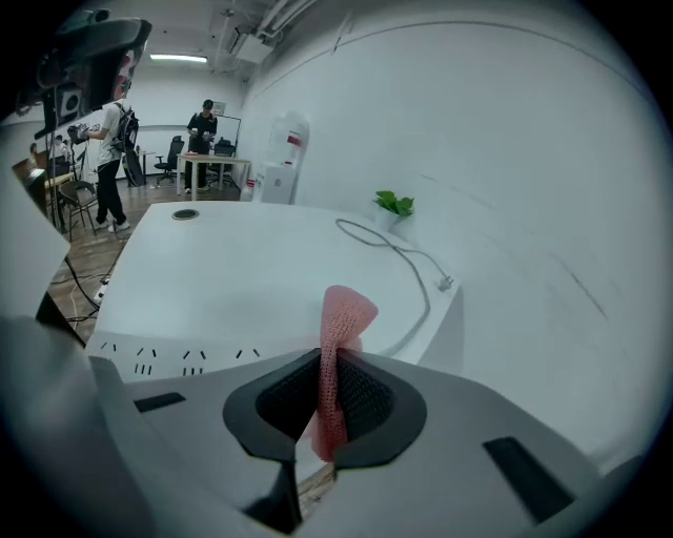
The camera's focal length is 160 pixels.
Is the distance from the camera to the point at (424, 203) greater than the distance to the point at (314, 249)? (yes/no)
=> yes
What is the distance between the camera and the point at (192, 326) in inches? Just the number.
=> 5.0
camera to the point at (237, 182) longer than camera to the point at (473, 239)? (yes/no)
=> yes
